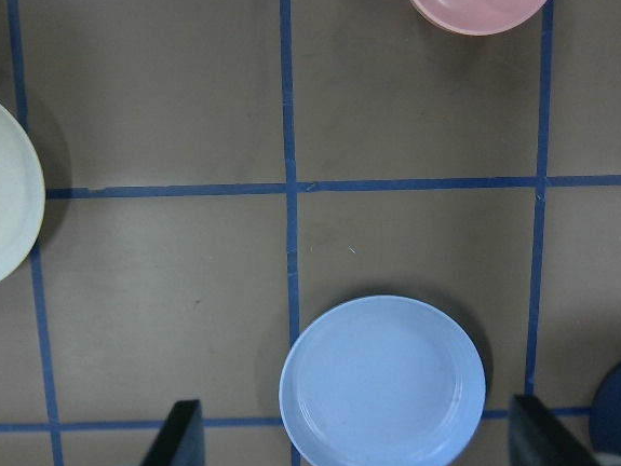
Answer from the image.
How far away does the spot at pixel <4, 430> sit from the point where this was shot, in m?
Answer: 0.516
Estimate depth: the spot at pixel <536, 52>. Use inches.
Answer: 17.8
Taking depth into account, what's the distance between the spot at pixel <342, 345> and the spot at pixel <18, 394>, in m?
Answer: 0.330
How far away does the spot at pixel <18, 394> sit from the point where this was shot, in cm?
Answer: 50.8
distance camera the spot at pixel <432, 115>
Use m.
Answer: 0.464
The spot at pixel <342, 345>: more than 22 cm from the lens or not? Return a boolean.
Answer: true
